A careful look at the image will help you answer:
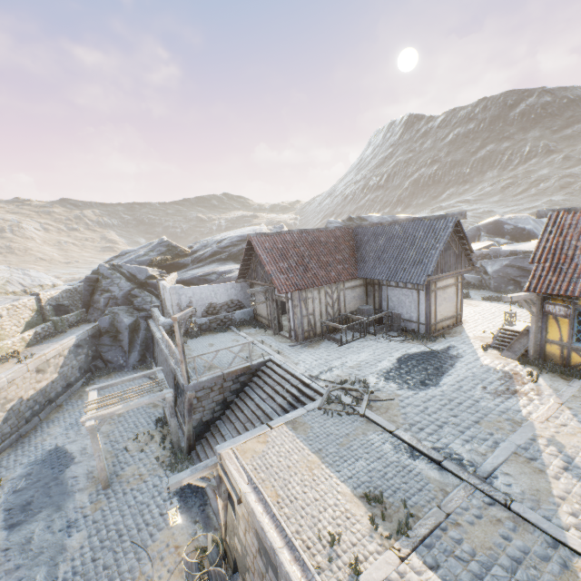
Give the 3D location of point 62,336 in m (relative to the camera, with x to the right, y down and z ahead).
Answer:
(-16.73, 3.36, 21.28)

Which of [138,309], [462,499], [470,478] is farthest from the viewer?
[138,309]

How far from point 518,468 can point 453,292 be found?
10.3 meters

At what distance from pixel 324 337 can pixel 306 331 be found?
1031 mm

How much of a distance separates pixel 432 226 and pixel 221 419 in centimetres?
1408

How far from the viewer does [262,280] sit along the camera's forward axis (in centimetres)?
1753

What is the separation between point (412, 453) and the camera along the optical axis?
24.8 ft

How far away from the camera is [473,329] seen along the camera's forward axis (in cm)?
1538

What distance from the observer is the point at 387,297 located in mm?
16750

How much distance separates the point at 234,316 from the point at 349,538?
50.3 feet

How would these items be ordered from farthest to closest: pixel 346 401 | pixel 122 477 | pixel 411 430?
pixel 122 477, pixel 346 401, pixel 411 430

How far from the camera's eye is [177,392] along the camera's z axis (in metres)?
14.7

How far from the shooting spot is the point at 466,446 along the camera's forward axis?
7605mm

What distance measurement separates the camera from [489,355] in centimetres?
1242

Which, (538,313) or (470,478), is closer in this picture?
(470,478)

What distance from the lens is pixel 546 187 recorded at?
2288 inches

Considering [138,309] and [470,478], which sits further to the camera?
[138,309]

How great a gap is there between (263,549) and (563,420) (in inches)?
344

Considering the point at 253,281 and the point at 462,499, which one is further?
the point at 253,281

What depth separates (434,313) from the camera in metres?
14.9

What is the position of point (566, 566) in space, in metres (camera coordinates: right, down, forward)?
(4.62, 4.61, 4.86)

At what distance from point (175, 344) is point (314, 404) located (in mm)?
10620

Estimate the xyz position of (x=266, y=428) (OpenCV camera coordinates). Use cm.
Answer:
(-75, 430, 902)
